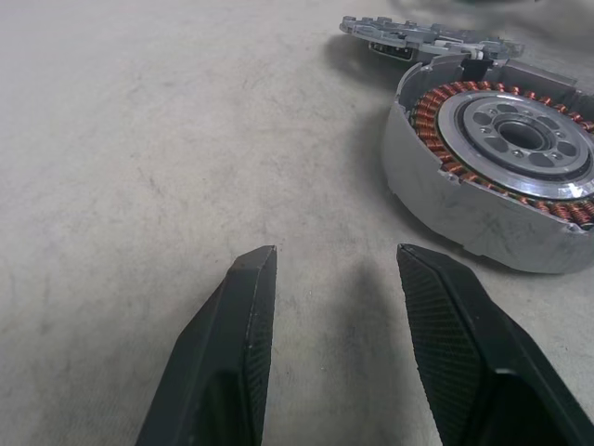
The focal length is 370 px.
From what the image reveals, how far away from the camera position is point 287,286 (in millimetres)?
89

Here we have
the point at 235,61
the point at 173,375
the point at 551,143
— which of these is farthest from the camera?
the point at 235,61

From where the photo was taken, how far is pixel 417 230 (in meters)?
0.099

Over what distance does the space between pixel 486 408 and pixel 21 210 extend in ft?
0.393

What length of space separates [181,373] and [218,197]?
6.0cm

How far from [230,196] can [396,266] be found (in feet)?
0.169

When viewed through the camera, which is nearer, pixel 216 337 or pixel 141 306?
pixel 216 337

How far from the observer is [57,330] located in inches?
3.19

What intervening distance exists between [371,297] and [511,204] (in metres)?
0.035

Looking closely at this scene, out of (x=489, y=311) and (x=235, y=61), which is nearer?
(x=489, y=311)

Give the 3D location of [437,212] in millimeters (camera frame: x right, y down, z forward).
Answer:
(33, -3, 87)

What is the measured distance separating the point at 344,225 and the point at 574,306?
0.195 ft

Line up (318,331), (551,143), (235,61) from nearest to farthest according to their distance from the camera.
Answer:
(318,331)
(551,143)
(235,61)

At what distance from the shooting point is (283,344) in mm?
78

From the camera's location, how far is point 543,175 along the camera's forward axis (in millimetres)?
95

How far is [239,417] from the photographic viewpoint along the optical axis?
6.2 centimetres

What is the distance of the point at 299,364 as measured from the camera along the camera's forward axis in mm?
76

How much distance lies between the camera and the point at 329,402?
73 millimetres

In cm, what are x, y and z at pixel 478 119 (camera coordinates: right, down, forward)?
(5.6, -3.3, 11.4)

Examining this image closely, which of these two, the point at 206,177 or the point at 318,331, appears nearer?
the point at 318,331

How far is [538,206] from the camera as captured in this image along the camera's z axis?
0.086 meters

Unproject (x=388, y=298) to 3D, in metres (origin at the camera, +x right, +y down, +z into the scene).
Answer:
(0.020, 0.016, 0.082)

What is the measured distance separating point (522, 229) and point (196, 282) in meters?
0.073
